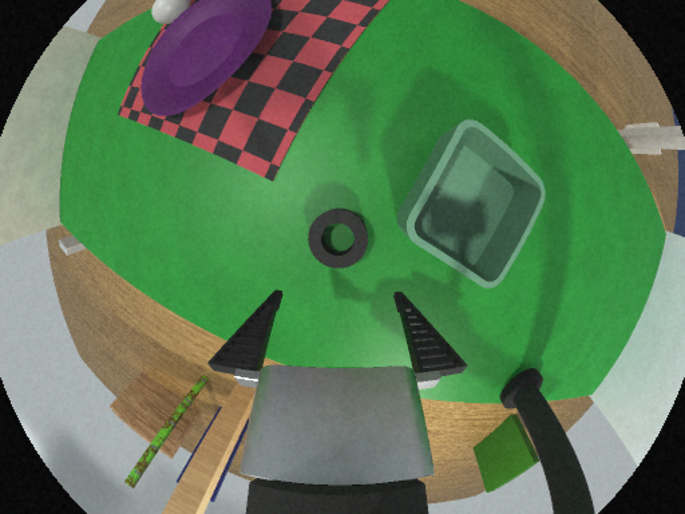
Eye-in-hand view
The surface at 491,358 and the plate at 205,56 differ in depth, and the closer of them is the plate at 205,56.
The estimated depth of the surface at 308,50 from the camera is 174mm.
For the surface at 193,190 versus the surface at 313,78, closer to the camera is the surface at 313,78.
